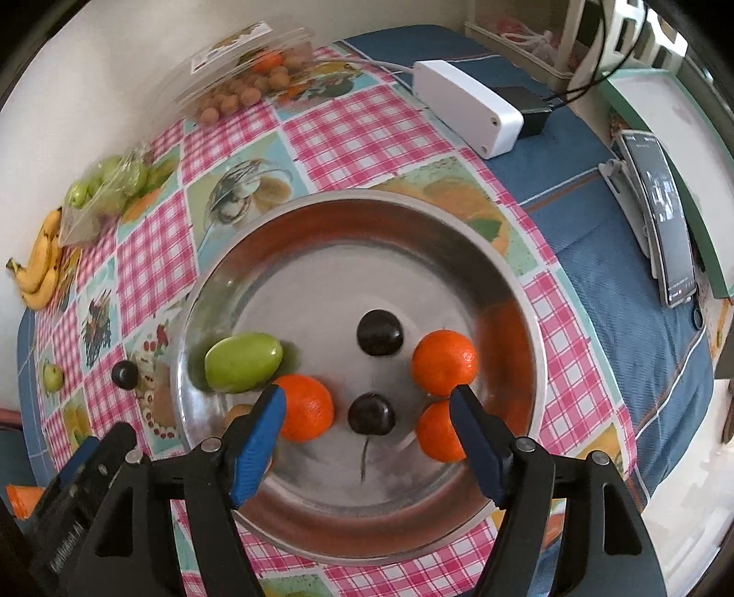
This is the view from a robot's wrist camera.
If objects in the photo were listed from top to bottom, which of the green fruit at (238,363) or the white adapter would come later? the green fruit
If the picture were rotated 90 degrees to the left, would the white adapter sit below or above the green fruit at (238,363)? above
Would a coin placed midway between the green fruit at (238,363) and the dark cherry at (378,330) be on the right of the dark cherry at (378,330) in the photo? no
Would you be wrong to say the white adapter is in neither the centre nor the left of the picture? no
